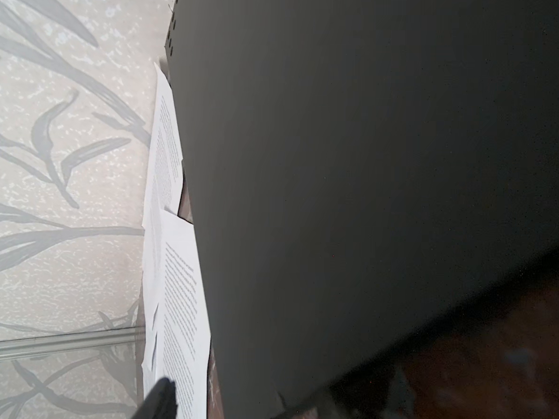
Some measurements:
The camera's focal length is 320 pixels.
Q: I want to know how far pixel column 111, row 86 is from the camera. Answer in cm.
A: About 42.0 centimeters.
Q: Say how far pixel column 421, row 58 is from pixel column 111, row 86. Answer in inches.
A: About 18.1 inches.
